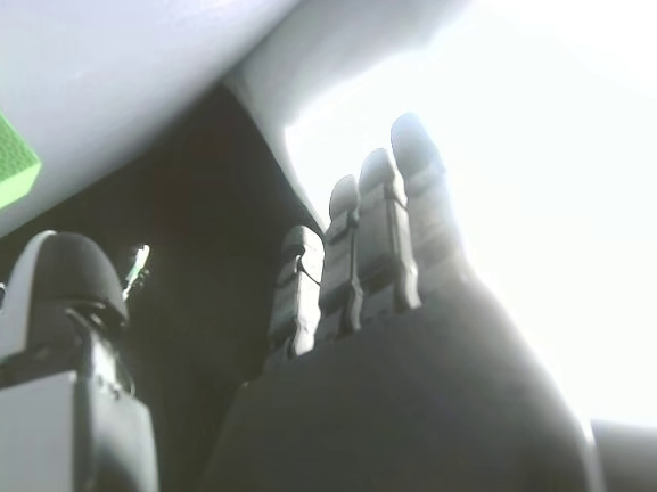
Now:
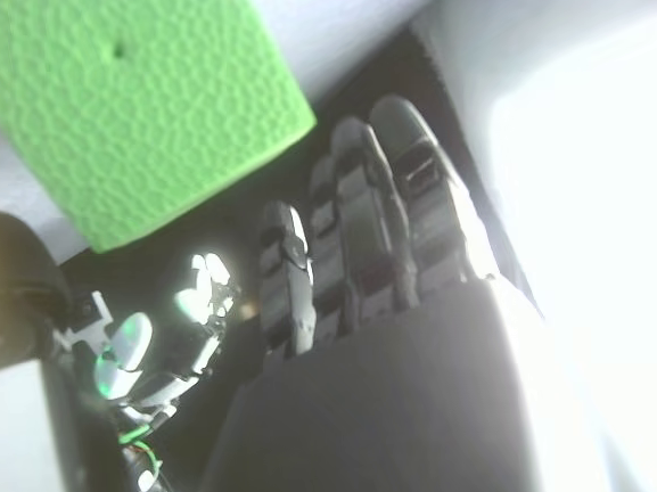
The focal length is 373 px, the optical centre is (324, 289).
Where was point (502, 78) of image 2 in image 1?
[291, 116]
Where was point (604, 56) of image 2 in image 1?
[339, 102]
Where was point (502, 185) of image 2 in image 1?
[306, 183]
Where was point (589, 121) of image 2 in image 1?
[341, 139]
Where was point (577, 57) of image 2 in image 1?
[327, 103]
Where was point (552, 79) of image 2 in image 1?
[318, 116]
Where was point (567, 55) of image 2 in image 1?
[322, 102]
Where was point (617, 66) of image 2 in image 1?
[347, 108]
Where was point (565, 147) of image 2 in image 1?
[333, 155]
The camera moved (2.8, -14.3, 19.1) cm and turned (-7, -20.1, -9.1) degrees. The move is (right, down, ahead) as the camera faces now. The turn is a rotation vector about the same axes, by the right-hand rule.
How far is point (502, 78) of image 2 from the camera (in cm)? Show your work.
In image 1: (291, 116)
Lens distortion: small
Corrected for the turn = (291, 116) rotated by (7, 20.1, 9.1) degrees = (462, 55)
Shift in x = 462 - 502 = -40 px
Pixels from centre = 462 - 324 = 138 px
Depth = (focal length * move right - pixels from centre * move ahead) / shift = (373 * 2.8 - 138 * 19.1) / (-40) = (1044.4 - 2635.8) / (-40) = -1591.4 / (-40) = 39.8 cm
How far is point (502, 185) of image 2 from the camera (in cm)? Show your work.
In image 1: (306, 183)
Lens distortion: small
Corrected for the turn = (306, 183) rotated by (7, 20.1, 9.1) degrees = (466, 133)
Shift in y = 133 - 185 = -52 px
Pixels from centre = 133 - 289 = -156 px
Depth = (focal length * move down - pixels from centre * move ahead) / shift = (373 * (-14.3) - (-156) * 19.1) / (-52) = (-5333.9 - (-2979.6)) / (-52) = -2354.3 / (-52) = 45.3 cm
